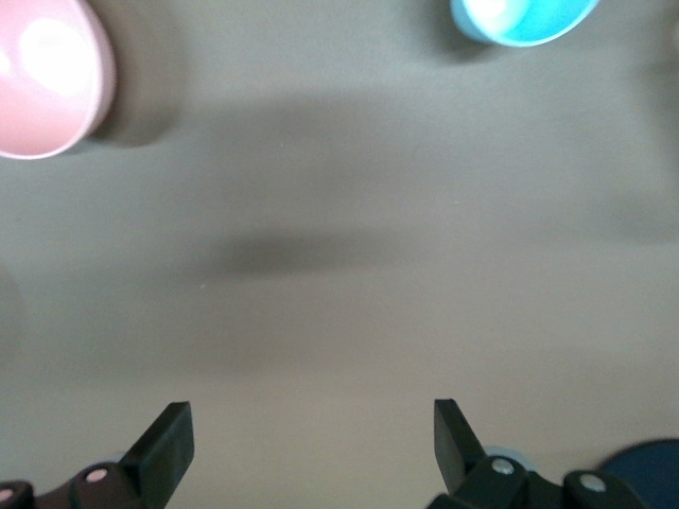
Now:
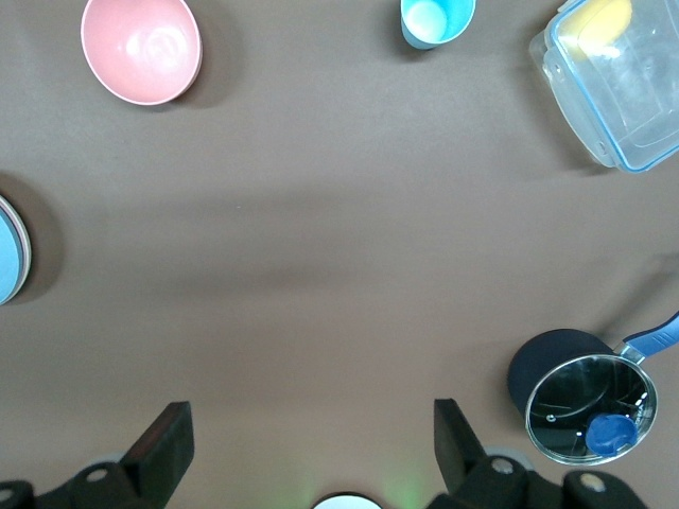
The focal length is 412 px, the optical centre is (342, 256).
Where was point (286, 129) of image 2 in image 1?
[263, 178]
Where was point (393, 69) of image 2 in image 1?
[431, 77]
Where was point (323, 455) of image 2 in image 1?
out of view
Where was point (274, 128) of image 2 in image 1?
[243, 176]
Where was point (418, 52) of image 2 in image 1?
[475, 47]
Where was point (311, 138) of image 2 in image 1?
[301, 190]
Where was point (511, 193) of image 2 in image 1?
[613, 265]
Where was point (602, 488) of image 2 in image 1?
on the gripper
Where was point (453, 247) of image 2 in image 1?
[516, 338]
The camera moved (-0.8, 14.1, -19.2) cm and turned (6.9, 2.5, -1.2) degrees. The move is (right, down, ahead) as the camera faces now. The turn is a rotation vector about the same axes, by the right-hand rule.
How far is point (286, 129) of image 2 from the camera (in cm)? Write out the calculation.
Same point in image 1: (263, 178)
Lens distortion: small
With the camera's turn undone = (263, 178) rotated by (-6.9, -2.5, 1.2) degrees = (247, 226)
Parallax in y = 226 − 129 = 97 px
Pixels from centre = 226 − 256 = -30 px
Depth = (focal length × move down − pixels from centre × move ahead) ÷ parallax = (412 × 14.1 − (-30) × (-19.2)) ÷ 97 = (5809.2 − 576) ÷ 97 = 5233.2 ÷ 97 = 54.0 cm
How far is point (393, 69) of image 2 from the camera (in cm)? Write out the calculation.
Same point in image 1: (431, 77)
Lens distortion: small
With the camera's turn undone = (431, 77) rotated by (-6.9, -2.5, 1.2) degrees = (412, 136)
Parallax in y = 136 − 69 = 67 px
Pixels from centre = 136 − 256 = -120 px
Depth = (focal length × move down − pixels from centre × move ahead) ÷ parallax = (412 × 14.1 − (-120) × (-19.2)) ÷ 67 = (5809.2 − 2304) ÷ 67 = 3505.2 ÷ 67 = 52.3 cm
